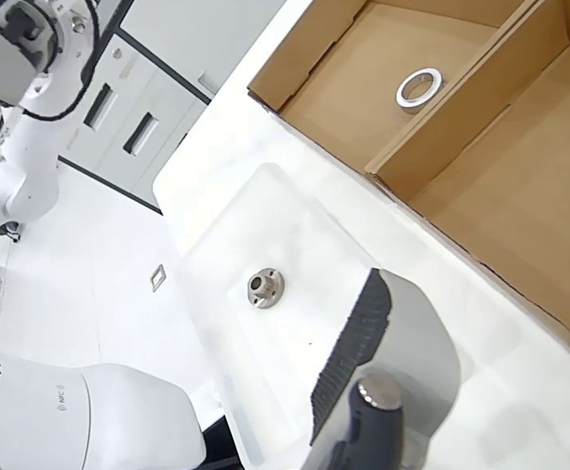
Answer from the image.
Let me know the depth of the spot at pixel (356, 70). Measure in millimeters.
605
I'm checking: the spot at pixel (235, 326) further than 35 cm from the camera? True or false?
True.
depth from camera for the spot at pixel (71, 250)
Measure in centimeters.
314.2
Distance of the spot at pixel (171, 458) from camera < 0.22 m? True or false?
False.
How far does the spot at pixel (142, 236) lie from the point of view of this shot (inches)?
89.2
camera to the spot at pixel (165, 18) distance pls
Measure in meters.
0.941
